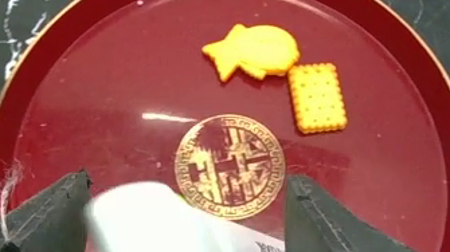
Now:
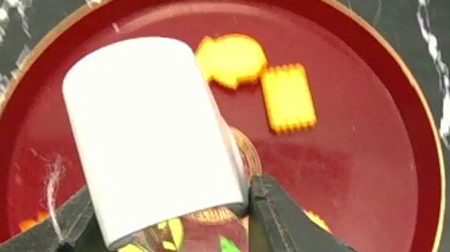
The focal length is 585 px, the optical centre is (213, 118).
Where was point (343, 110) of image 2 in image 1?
[375, 115]
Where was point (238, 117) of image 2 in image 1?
[263, 111]
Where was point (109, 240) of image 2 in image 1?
moved
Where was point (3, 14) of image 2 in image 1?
out of view
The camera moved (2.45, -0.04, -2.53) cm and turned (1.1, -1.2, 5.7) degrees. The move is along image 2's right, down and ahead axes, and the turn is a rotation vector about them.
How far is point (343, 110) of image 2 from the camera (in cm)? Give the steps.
Match in image 1: (375, 115)
Lens distortion: small
With the camera's turn undone = (375, 115) rotated by (-1.1, 1.2, -5.7) degrees = (388, 109)
Parallax in x = 388 − 343 = 45 px
Pixels from centre = 388 − 213 = 175 px
Depth = (focal length × move right − pixels from centre × move ahead) ÷ parallax = (585 × 2.45 − 175 × (-2.53)) ÷ 45 = (1433.25 − (-442.75)) ÷ 45 = 1876 ÷ 45 = 41.7 cm
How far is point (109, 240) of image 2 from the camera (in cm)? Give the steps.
Match in image 1: it moved, so can't triangulate
Depth ≈ 11.4 cm
